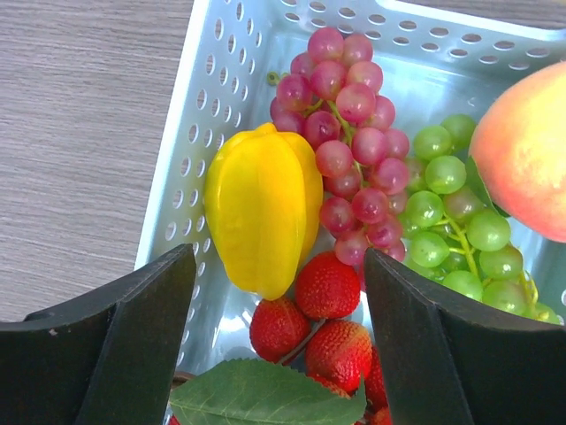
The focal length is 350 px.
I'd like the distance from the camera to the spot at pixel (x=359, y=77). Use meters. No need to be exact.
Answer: ~0.17 m
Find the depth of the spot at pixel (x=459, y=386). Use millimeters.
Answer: ~69 mm
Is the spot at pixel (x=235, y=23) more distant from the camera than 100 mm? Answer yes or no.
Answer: yes
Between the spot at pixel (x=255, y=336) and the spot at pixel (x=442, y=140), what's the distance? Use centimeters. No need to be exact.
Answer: ~14 cm
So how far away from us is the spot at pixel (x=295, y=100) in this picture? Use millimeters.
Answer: ~177 mm
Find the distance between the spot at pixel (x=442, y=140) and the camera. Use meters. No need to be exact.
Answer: ~0.16 m
